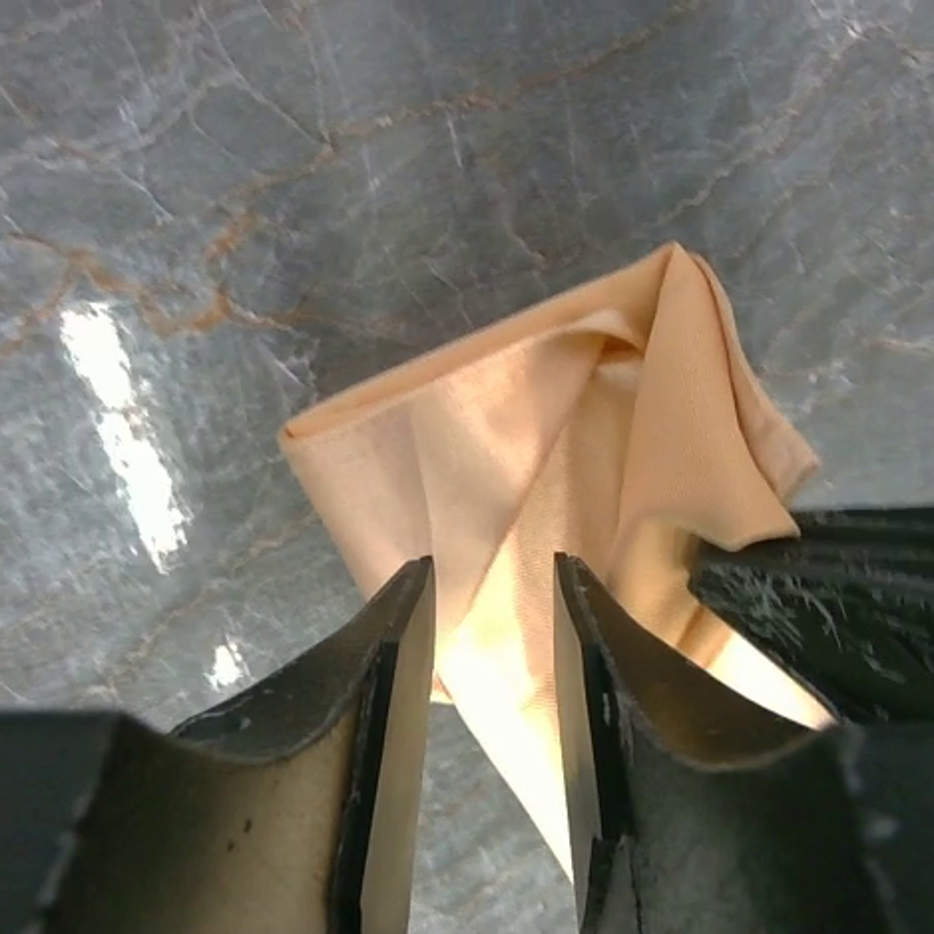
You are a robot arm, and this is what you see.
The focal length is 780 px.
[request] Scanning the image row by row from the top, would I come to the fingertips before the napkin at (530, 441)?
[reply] No.
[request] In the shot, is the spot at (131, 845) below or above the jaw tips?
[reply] Below.
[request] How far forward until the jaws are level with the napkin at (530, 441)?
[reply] 2.5 cm.
